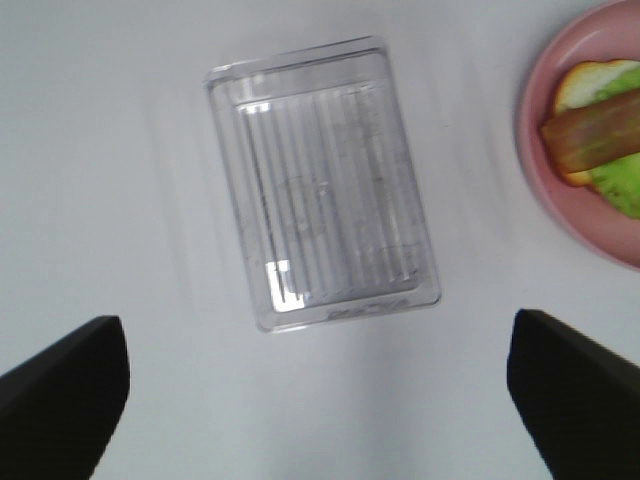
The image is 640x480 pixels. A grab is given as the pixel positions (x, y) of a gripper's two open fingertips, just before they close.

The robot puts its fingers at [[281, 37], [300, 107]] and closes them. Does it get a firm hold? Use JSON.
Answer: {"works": true}

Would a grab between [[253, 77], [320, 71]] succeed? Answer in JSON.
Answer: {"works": false, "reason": "too_narrow"}

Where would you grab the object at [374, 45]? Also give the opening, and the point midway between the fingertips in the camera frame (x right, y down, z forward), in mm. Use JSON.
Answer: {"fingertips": [[290, 49], [299, 94]], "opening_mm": 35, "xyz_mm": [-18, -113, 383]}

